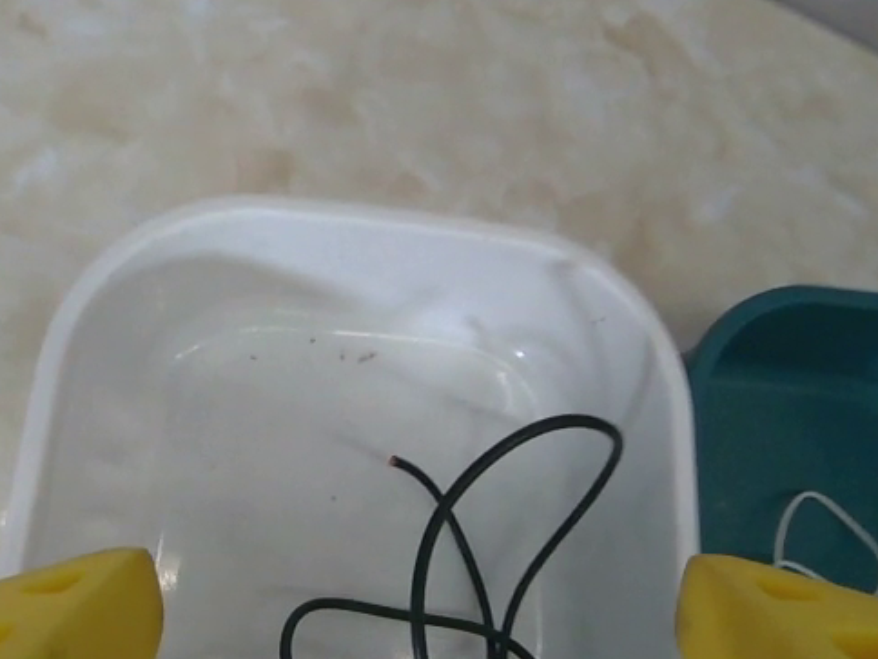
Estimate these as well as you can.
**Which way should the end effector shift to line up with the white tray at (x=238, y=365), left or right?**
left

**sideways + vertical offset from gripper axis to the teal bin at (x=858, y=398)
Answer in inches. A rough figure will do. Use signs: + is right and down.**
(7, 3)

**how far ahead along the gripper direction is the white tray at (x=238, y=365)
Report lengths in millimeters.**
132

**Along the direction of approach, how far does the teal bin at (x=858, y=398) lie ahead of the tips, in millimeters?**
171

